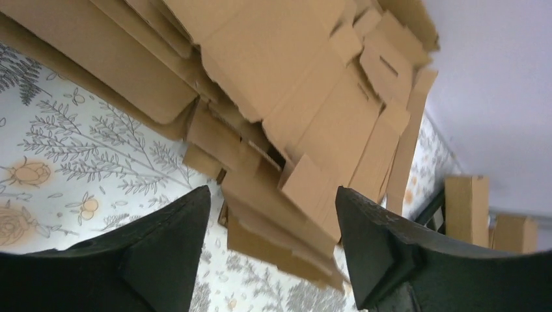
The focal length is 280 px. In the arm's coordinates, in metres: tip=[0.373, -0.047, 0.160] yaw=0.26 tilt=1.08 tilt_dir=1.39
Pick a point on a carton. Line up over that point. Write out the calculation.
Carton: at (16, 36)
Where the gripper would land: (177, 184)
Offset right in the image ≈ -0.114 m
Offset up in the image ≈ 0.094 m
Image right, in the arm's axes = (cos(yaw), sin(yaw)) = (cos(0.26), sin(0.26)) = (0.966, 0.257)
Image up, in the arm's axes = (-sin(yaw), cos(yaw)) = (-0.257, 0.966)
Move = offset right × image right + offset up × image up = -0.114 × (0.966, 0.257) + 0.094 × (-0.257, 0.966) = (-0.134, 0.062) m
Goal = tip + move = (0.373, -0.047) + (-0.134, 0.062) = (0.239, 0.015) m
Distance to move = √((-0.134)² + 0.062²) = 0.148 m
Lined up already (within 0.02 m)? 0.148 ≥ 0.02, so no
